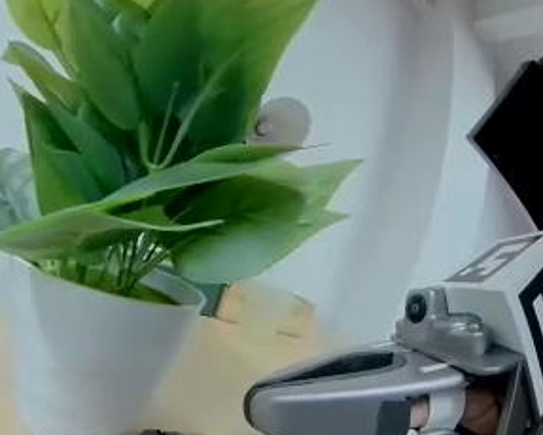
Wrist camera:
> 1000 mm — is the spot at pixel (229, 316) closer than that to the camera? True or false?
true
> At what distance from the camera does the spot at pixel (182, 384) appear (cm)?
about 23.7 cm
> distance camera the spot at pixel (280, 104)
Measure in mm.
about 630 mm
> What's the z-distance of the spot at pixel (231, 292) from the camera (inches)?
about 19.5 in
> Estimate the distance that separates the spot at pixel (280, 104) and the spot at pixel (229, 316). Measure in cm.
about 44.2 cm
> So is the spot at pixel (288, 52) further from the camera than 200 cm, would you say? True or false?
false
